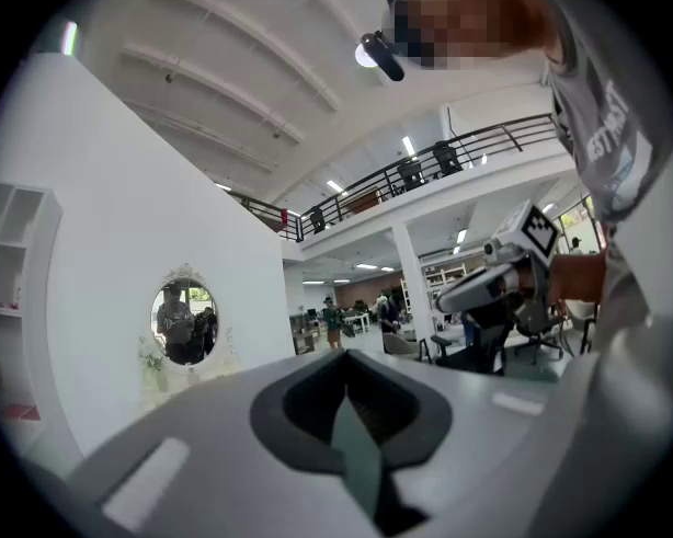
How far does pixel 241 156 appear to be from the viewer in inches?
176.82

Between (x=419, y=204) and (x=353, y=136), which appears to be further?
(x=353, y=136)

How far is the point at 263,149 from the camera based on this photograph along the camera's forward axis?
458.4 centimetres

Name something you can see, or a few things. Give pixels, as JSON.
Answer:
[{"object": "mirror", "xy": [184, 323]}]

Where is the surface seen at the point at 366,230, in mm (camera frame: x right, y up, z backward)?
(626, 801, -3347)

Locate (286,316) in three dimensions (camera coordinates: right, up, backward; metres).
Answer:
(-0.519, -0.490, -1.647)

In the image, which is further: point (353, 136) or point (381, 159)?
point (381, 159)

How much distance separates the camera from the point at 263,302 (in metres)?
1.45

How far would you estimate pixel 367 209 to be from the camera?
3.24 meters

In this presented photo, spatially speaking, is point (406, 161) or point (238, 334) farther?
point (406, 161)

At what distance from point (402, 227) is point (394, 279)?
4144 millimetres

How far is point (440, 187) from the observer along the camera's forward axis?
243.8cm

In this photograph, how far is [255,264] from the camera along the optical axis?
150.0 centimetres

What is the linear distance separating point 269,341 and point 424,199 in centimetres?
317.1

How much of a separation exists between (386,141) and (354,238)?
3.61 meters

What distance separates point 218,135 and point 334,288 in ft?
22.31

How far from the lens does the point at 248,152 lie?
14.847ft

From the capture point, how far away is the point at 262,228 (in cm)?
168.1
